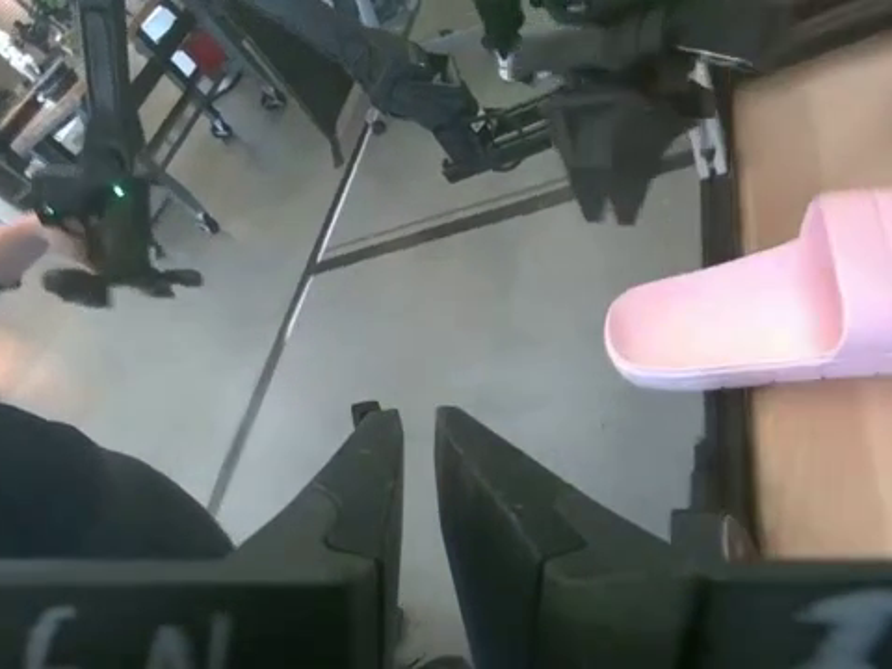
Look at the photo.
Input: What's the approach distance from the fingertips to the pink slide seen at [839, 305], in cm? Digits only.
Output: 22.9
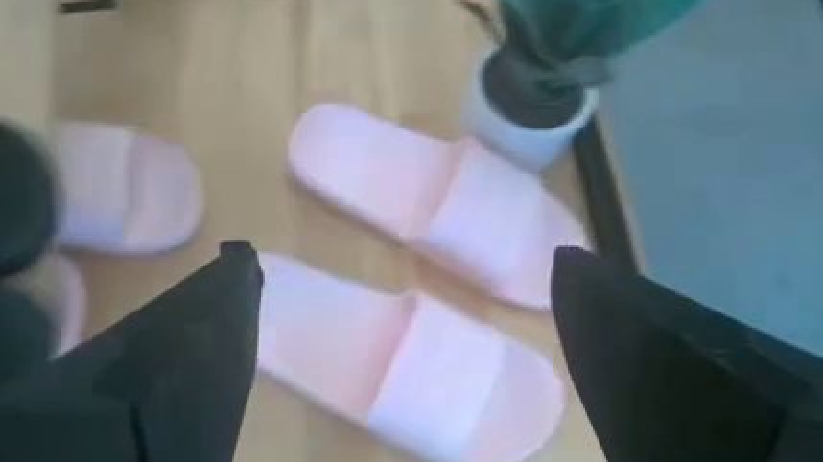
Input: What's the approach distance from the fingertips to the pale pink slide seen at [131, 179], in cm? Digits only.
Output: 33.2
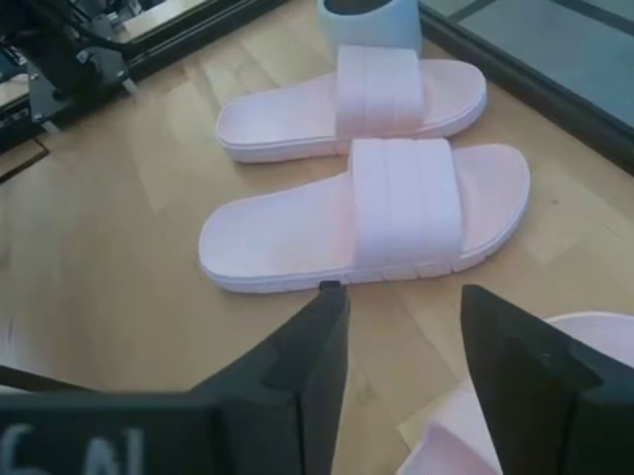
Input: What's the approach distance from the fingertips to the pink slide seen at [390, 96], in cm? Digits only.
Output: 27.1
